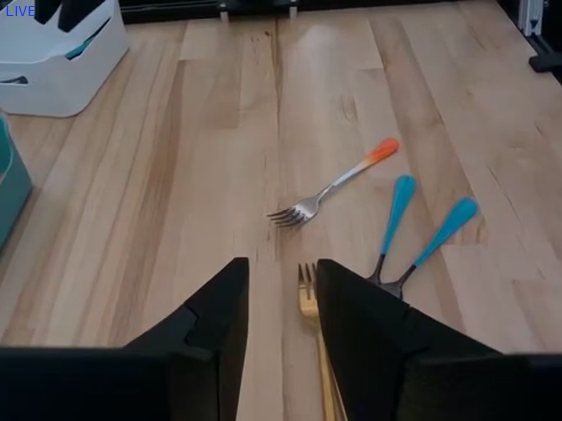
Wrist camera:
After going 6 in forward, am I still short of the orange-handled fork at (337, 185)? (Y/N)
Y
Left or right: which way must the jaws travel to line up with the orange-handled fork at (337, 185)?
right
